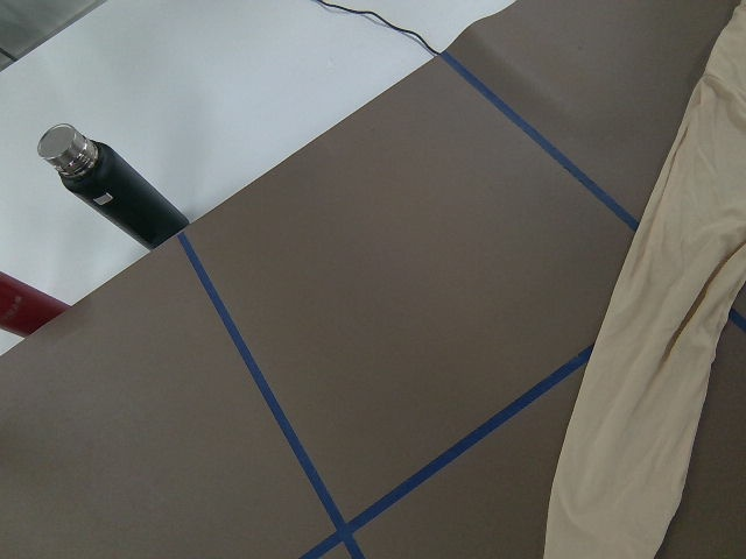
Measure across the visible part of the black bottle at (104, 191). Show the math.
Actual span ≈ 6.9 cm
Edges: (91, 206), (129, 164)
Span in pixels = √((129 - 91)² + (206 - 164)²) = 57 px
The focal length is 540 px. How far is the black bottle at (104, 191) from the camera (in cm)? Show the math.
Distance = focal length × actual span / span in pixels = 540 × 6.9 / 57 = 65.4 cm
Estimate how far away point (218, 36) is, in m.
0.96
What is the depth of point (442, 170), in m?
0.62
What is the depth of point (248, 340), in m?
0.59
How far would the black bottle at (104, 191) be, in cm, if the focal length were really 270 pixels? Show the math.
Distance = focal length × actual span / span in pixels = 270 × 6.9 / 57 = 32.7 cm
